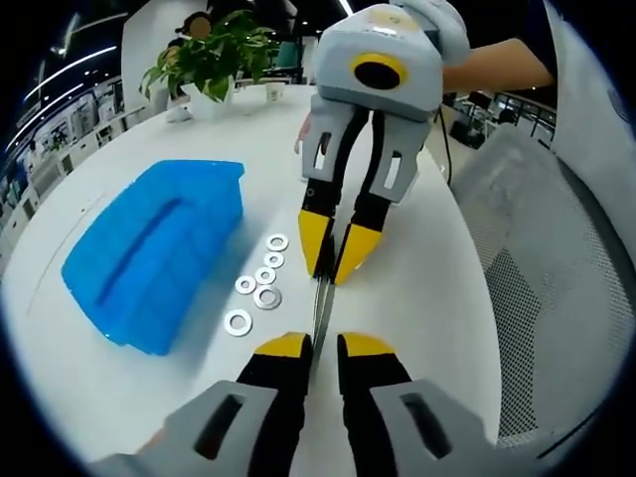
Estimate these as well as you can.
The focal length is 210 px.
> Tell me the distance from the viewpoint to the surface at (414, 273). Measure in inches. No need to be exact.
7 inches
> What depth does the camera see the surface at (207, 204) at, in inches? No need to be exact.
5 inches
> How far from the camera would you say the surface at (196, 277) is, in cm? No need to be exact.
13 centimeters
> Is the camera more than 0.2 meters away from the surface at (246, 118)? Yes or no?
yes
